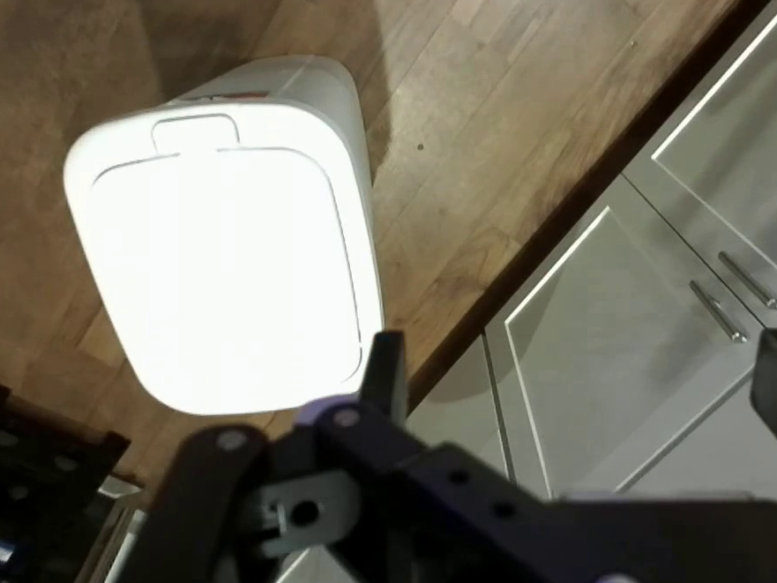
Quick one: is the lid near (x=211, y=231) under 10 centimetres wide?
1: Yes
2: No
2
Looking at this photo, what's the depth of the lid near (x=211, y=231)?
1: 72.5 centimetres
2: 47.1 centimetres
1
